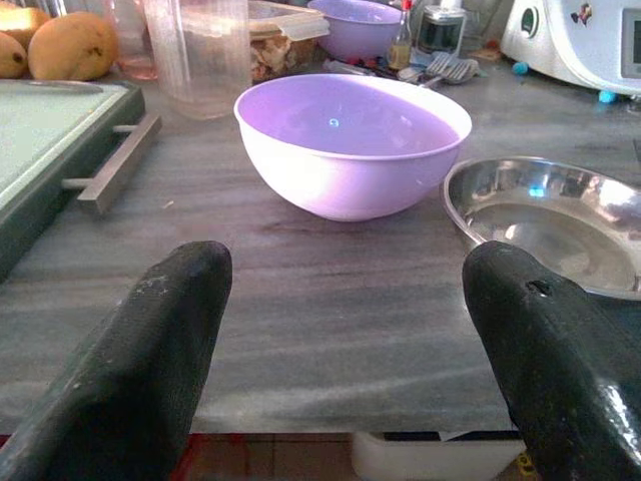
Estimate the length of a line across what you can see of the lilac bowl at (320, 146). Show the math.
Physical size ~ 11.3 cm
Endpoints: (243, 142), (456, 154)
Apparent size = sqrt((456 - 243)**2 + (154 - 142)**2) = 213 px
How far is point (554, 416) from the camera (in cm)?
6.3
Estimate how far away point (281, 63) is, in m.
0.47
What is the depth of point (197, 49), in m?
0.34
